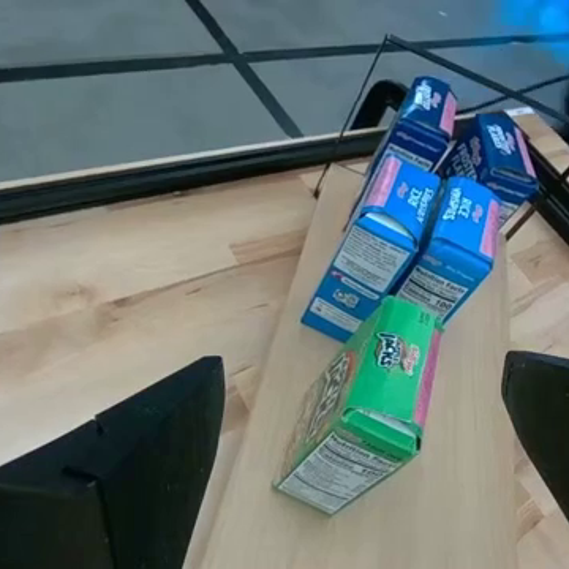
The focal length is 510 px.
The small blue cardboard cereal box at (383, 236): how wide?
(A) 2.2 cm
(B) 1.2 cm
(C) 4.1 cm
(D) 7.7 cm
(C)
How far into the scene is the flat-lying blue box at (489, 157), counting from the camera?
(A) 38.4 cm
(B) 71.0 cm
(A)
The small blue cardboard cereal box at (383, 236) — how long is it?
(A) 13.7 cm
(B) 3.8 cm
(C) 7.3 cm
(A)
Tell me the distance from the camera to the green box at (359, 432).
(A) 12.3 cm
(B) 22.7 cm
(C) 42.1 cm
(B)
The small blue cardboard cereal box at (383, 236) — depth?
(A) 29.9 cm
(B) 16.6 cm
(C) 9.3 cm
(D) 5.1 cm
(A)
